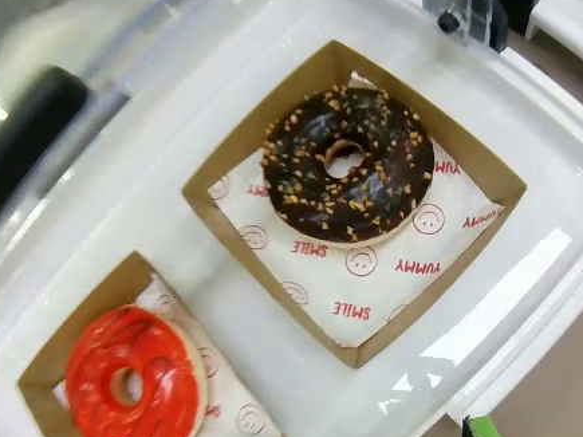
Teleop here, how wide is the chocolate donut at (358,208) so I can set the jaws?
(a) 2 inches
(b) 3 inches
b
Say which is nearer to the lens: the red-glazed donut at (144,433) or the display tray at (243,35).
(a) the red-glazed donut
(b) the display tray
a
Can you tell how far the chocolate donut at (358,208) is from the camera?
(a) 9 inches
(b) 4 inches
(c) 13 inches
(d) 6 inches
a
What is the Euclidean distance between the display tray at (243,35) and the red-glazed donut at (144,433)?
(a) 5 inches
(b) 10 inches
b
